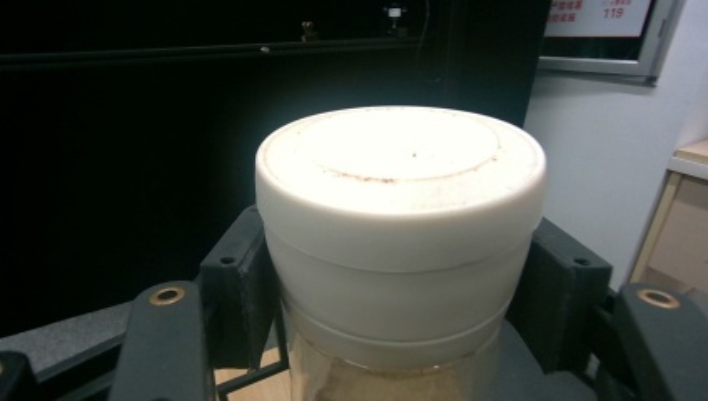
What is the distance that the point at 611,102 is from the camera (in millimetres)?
1164

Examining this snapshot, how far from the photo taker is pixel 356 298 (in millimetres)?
64

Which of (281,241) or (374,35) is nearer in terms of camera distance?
(281,241)

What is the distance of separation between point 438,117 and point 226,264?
59mm

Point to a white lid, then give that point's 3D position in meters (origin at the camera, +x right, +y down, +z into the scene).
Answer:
[399,179], at (0.008, -0.004, 0.065)

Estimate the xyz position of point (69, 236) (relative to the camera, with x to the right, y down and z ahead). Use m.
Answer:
(-0.839, 0.107, 1.063)

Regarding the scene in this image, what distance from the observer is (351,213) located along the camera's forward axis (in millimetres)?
58

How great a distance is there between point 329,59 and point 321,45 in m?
0.048

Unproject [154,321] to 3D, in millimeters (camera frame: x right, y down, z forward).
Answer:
(-33, 20, 60)

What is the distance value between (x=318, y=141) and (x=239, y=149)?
1133 mm

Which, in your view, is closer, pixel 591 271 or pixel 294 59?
pixel 591 271

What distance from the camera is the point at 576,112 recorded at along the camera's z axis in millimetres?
1256

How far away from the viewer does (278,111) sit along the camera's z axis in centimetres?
113.4

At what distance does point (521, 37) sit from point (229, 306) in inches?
55.25

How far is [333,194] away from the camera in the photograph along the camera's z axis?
6.2cm

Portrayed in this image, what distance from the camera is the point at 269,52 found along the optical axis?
3.423 feet

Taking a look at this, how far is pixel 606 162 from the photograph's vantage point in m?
1.230
